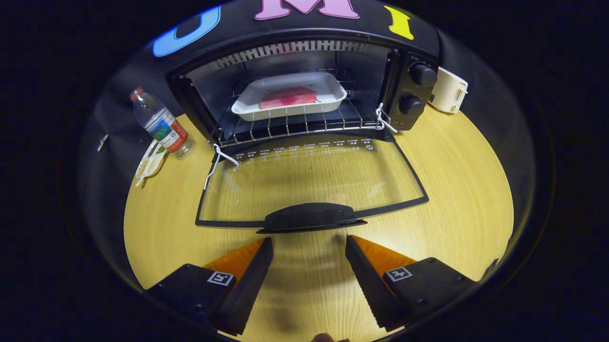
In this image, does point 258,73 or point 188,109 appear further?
point 258,73

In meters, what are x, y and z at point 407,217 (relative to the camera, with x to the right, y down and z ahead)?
(0.129, 0.061, 0.169)

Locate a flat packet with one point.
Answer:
[151, 161]

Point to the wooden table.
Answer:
(466, 190)

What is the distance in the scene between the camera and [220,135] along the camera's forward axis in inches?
7.99

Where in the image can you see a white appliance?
(449, 90)

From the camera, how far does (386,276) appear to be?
0.064m

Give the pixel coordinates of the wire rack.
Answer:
(295, 126)

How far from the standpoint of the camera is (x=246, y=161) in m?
0.230

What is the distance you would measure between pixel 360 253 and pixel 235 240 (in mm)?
154

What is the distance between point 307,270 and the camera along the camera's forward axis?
0.150 meters

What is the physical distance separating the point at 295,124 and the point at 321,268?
0.207 m

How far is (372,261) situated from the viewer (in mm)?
89

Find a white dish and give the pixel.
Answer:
(289,95)

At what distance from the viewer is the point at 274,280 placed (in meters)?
0.145

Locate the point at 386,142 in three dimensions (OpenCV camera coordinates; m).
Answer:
(0.127, -0.066, 0.229)

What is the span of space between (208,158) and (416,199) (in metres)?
0.349

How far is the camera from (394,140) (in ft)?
0.749

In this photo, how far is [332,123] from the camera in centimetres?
19.4

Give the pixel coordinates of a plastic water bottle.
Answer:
[162,124]

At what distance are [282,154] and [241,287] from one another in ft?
0.666

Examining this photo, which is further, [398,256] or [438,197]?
[438,197]
